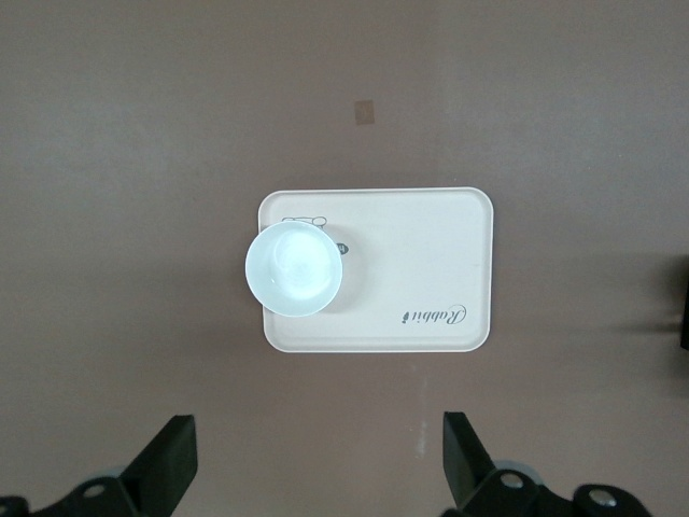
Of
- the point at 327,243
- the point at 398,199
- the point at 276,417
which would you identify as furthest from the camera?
the point at 276,417

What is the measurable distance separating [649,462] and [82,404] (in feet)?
2.687

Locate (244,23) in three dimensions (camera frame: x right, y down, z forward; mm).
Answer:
(-129, -301, 520)

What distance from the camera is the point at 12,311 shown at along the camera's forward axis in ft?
1.936

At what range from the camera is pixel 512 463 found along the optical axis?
0.590 m

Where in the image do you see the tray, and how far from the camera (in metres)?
(432, 260), 0.553 metres

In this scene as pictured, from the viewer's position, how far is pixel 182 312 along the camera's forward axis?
1.903 ft

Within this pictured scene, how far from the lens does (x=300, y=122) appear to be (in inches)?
21.08

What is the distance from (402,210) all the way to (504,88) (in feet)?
0.646

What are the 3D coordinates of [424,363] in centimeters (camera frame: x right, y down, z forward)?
(10.6, 13.9, 57.6)

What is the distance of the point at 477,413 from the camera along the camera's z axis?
0.584 metres

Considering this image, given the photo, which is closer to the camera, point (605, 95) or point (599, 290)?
point (605, 95)

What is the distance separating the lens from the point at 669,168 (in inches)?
20.69

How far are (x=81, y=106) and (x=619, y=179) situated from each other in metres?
0.706

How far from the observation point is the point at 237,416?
599mm

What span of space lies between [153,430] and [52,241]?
30.4 cm

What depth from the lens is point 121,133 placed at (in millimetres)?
547

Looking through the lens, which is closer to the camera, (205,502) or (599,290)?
(599,290)
